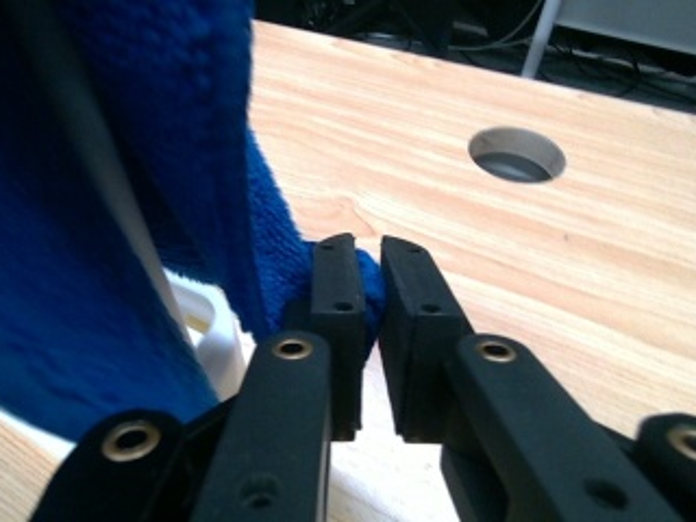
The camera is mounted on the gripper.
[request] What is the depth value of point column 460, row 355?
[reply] It's roughly 70 millimetres from the lens.
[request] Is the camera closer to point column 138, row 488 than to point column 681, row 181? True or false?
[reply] True.
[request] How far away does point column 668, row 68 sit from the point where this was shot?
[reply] Somewhere near 1629 millimetres.
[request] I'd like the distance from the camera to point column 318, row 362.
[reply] That's 68 millimetres.
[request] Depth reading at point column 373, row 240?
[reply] 210 millimetres, roughly.
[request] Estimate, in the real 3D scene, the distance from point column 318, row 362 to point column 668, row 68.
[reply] Just about 2013 millimetres.
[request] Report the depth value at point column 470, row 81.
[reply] Roughly 306 millimetres from the viewpoint.
